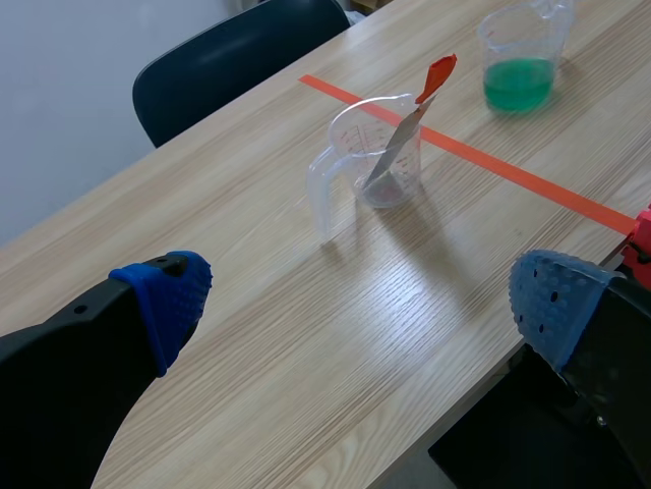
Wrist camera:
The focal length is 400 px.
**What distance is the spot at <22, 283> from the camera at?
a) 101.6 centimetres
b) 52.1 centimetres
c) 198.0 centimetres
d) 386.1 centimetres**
b) 52.1 centimetres

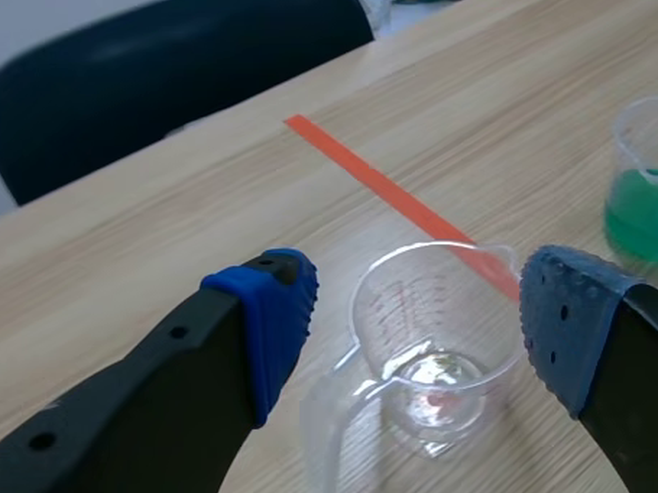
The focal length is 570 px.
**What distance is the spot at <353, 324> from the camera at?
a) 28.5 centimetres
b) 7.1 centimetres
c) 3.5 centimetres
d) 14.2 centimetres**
a) 28.5 centimetres

